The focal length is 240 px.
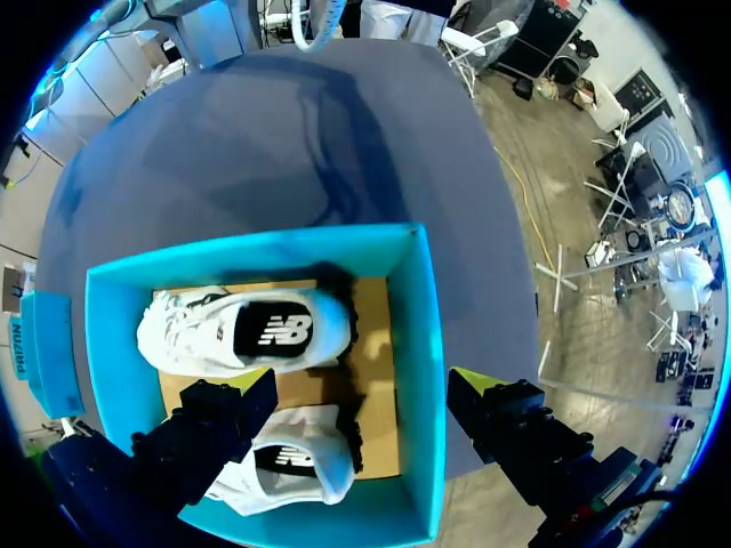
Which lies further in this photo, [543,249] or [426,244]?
[543,249]

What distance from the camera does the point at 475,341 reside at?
11.69 inches

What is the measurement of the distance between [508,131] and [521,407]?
80.18 inches

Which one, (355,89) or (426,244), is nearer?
(426,244)

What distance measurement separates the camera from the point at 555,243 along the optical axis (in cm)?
121.3

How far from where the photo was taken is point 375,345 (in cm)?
28.3

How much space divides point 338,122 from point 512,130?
181.2 cm

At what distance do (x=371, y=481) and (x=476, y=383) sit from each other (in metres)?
0.286

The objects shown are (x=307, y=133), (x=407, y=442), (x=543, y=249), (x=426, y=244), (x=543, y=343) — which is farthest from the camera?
(x=543, y=249)

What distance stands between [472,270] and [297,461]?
33.1 centimetres

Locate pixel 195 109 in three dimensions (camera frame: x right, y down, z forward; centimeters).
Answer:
(-37.4, -38.1, 33.7)

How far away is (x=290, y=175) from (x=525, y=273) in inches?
15.33

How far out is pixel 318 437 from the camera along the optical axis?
0.637 feet

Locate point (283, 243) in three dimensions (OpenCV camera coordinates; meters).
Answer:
(-0.056, -0.025, 0.162)

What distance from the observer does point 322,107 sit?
34.5cm

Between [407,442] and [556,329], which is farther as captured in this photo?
[556,329]

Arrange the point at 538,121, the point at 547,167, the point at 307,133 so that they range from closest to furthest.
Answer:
1. the point at 307,133
2. the point at 547,167
3. the point at 538,121

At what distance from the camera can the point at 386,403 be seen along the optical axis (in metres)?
0.271

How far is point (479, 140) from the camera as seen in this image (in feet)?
1.175

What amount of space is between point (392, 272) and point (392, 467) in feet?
0.863

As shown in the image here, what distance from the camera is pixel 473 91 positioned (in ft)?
4.579

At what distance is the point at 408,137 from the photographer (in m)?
0.344

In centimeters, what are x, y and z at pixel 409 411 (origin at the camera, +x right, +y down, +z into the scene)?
(4.6, 13.3, 21.5)
